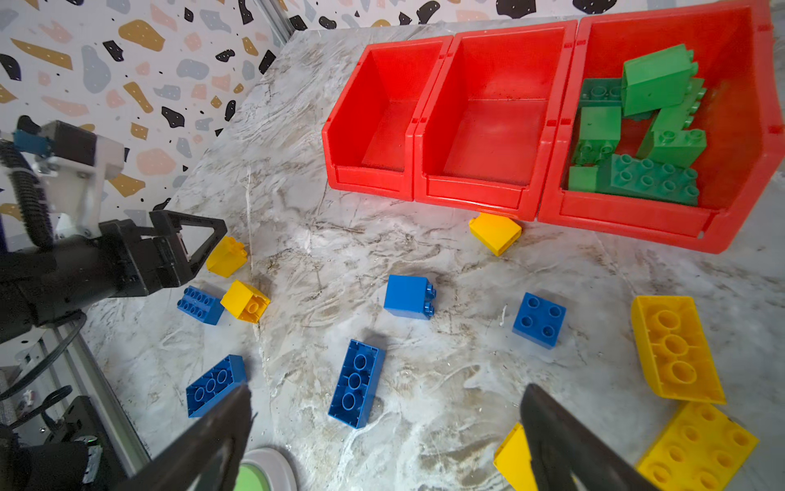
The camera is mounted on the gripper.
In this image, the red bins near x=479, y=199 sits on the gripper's right.
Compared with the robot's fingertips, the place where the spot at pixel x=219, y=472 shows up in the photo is lower.
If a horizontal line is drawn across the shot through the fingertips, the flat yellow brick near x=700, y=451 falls below it.
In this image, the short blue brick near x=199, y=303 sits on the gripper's left.
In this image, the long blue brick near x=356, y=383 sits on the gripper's left.
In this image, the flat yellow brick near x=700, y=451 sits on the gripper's right.
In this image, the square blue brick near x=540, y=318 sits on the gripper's right.
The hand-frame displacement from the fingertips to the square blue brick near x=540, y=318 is 128 mm to the right, 65 mm down and 111 mm forward.
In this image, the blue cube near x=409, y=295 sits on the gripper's right.
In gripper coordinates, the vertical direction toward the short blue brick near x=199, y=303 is down.
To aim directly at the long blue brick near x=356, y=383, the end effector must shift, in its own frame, down.
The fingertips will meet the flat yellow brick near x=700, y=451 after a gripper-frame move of 200 mm to the right, 100 mm down and 35 mm forward.
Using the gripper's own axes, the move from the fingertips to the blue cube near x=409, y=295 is 24 mm to the right, 69 mm down and 147 mm forward.
